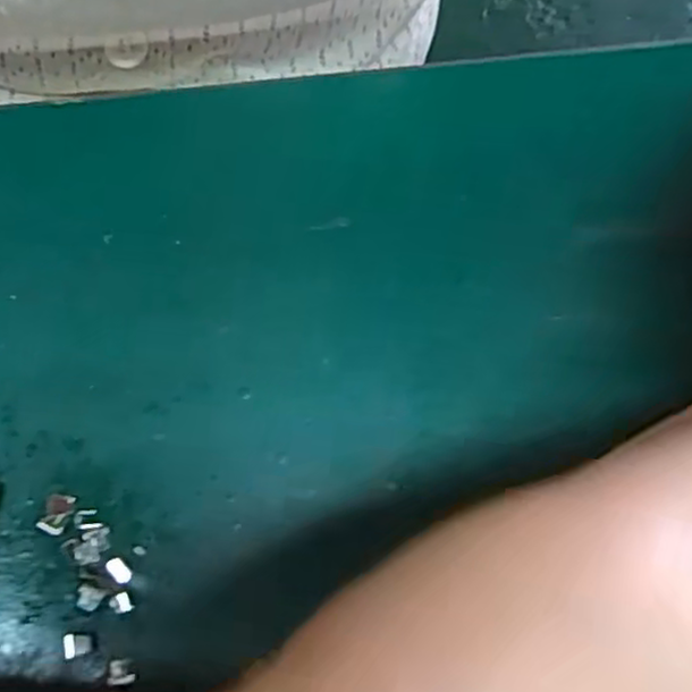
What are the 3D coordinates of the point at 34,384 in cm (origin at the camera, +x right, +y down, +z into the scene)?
(-7.4, 0.9, 17.9)

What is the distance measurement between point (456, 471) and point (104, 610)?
0.288 feet

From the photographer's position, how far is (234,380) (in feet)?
0.616

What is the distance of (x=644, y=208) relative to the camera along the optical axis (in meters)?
0.218

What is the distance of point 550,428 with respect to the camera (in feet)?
0.651

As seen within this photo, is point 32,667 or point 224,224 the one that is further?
point 224,224

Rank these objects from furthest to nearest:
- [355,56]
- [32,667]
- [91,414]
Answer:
1. [355,56]
2. [91,414]
3. [32,667]

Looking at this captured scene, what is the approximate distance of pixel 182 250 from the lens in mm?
196

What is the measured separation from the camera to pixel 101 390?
0.597ft

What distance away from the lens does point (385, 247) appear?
20.9 centimetres

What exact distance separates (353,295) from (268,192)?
3.5 cm

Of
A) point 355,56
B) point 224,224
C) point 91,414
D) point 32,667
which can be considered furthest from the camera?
point 355,56

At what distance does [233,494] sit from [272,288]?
51 mm

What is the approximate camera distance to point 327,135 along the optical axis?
8.47 inches

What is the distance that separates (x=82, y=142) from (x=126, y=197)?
20 millimetres

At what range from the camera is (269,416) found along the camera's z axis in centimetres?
18.8

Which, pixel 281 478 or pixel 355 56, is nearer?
pixel 281 478

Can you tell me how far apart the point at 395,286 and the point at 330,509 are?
0.059 meters

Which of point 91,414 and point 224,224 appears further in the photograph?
point 224,224

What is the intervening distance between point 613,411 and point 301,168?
9.6 cm

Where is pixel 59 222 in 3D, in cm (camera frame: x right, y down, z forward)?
(-7.2, -3.1, 19.2)

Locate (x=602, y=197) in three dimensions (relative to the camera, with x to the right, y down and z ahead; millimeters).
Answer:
(63, -36, 221)

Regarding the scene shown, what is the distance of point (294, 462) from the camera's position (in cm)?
18.6
